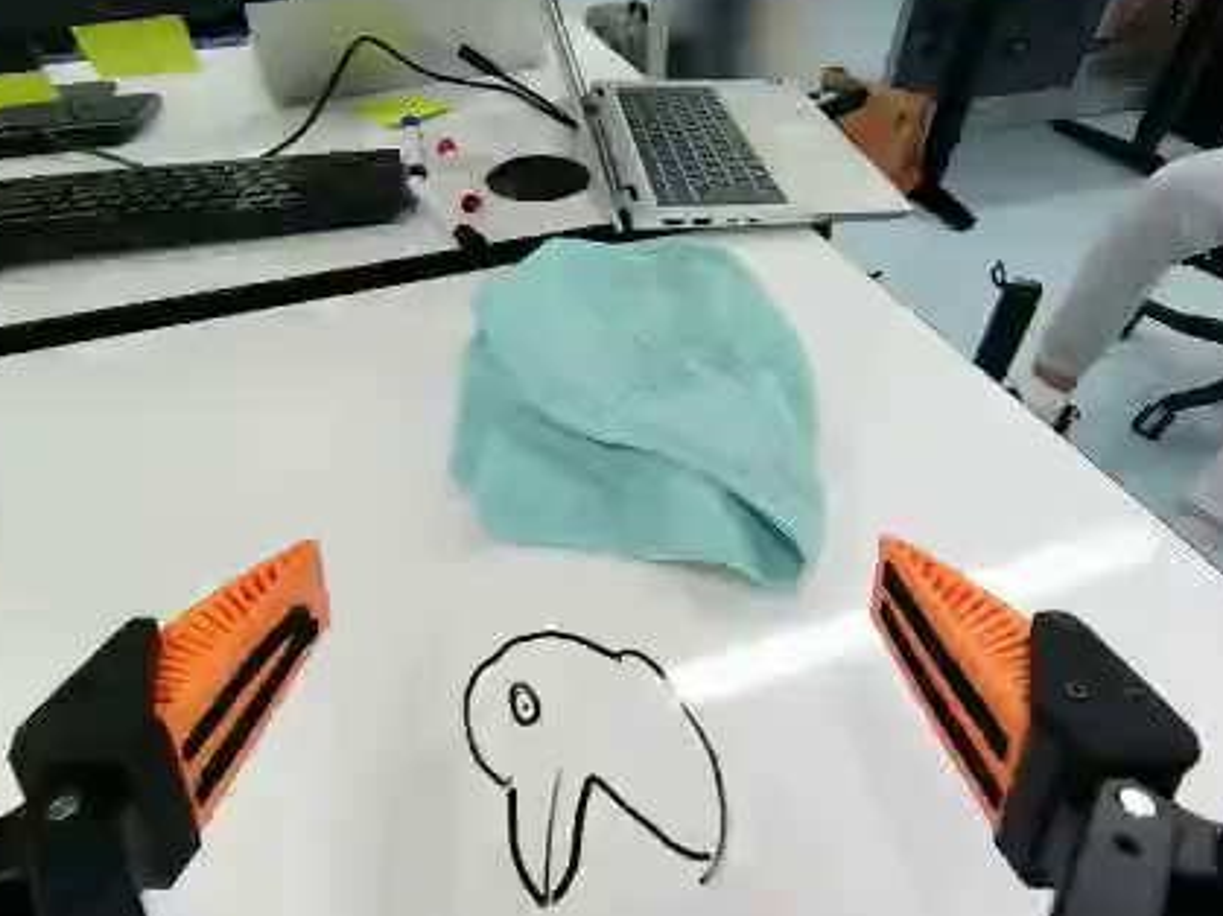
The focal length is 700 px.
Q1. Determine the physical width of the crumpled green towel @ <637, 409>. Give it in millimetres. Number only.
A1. 193

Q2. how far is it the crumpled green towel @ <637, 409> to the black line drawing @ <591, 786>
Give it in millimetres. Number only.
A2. 167

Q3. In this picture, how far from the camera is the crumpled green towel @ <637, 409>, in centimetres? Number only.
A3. 34.7

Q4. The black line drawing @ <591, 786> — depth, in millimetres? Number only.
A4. 248

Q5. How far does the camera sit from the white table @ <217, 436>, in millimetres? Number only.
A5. 380

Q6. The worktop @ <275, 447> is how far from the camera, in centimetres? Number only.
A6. 37.4

